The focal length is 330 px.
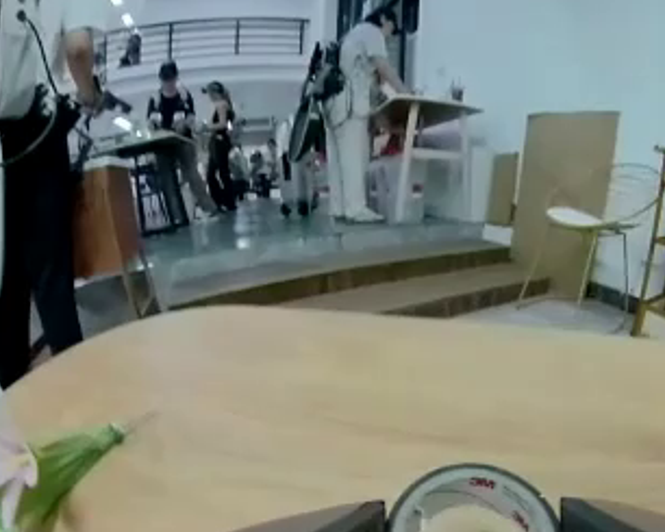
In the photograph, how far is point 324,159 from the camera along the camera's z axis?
3.01 meters

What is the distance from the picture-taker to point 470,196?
7.040 ft

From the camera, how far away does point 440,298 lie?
53.81 inches

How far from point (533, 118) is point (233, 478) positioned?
2229mm

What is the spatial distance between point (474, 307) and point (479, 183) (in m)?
1.13

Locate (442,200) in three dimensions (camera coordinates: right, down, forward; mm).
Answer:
(809, -529, 2502)

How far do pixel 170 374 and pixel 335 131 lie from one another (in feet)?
7.74

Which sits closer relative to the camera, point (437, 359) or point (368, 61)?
point (437, 359)

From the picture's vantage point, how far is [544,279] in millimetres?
1556

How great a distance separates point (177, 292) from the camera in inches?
62.29

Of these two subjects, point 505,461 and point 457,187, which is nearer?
point 505,461

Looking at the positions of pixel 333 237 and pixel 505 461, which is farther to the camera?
pixel 333 237

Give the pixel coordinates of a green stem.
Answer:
[64, 465]

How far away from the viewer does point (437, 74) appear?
269.9 cm

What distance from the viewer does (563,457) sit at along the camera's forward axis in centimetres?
12.4

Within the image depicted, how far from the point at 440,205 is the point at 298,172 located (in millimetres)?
1230

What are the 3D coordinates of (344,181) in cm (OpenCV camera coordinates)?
(6.8, -59.9, 245.3)

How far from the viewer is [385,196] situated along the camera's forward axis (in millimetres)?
2432
